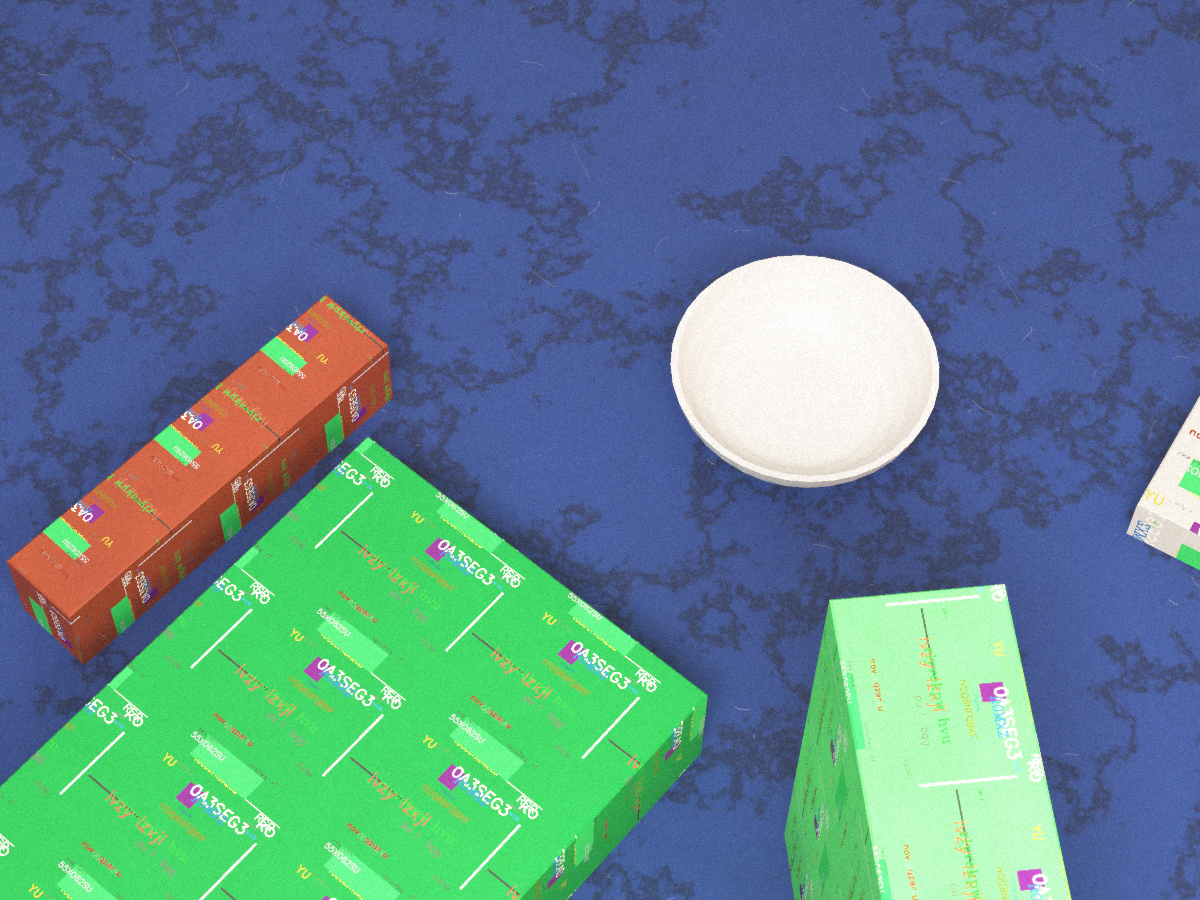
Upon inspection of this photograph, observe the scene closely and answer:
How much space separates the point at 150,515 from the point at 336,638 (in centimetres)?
10.3

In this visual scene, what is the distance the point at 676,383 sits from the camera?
117.5 centimetres

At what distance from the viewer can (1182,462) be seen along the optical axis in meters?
1.167

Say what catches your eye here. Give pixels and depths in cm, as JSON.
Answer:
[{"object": "bowl", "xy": [804, 370], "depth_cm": 121.5}]

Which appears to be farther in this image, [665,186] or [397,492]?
[665,186]

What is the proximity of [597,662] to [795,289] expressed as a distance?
228 mm

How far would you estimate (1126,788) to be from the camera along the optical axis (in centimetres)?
111.8

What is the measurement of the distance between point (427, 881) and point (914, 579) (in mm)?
265

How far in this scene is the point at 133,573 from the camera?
1120mm

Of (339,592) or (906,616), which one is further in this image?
(339,592)

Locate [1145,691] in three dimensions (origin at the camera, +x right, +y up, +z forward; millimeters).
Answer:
(229, -102, 1141)

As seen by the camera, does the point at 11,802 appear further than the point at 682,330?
No

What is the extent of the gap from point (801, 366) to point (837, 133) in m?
0.136

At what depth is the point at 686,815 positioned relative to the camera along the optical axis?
1.108 m

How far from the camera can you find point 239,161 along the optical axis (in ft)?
4.181

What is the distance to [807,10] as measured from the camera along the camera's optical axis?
132.7 cm

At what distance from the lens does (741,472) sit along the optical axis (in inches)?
46.93

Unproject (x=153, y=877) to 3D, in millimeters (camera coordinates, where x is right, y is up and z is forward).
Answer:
(-169, -162, 1030)
